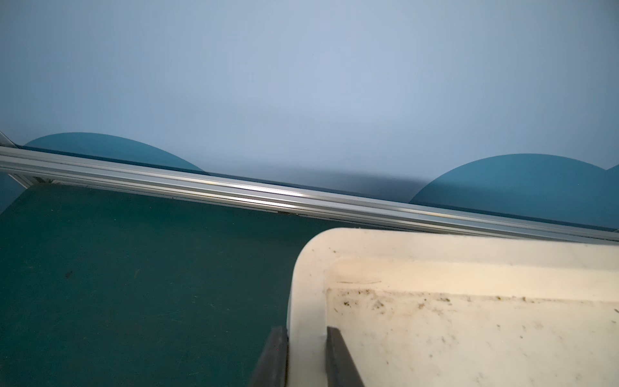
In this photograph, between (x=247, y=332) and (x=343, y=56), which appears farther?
(x=247, y=332)

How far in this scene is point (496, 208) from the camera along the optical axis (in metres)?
0.405

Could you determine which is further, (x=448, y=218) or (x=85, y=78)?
(x=448, y=218)

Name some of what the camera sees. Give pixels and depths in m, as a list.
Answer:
- aluminium rail (234, 194): 0.377 m

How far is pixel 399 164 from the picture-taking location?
349mm

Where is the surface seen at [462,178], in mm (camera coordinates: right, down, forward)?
(259, -49, 356)

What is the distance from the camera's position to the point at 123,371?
11.15 inches

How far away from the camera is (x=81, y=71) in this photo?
285mm

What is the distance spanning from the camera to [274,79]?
0.879 ft

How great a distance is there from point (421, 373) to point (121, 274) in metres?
0.428

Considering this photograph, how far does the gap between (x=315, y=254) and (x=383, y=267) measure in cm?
3.9

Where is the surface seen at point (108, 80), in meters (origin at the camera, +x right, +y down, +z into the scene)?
(-0.265, -0.165, 0.292)

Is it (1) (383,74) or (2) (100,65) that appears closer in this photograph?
(1) (383,74)

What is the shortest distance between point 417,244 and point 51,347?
0.467 metres

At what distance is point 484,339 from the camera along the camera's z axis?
0.412ft

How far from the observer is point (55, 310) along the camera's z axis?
0.315 metres

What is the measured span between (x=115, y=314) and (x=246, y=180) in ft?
0.877

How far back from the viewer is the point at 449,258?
11.7 centimetres
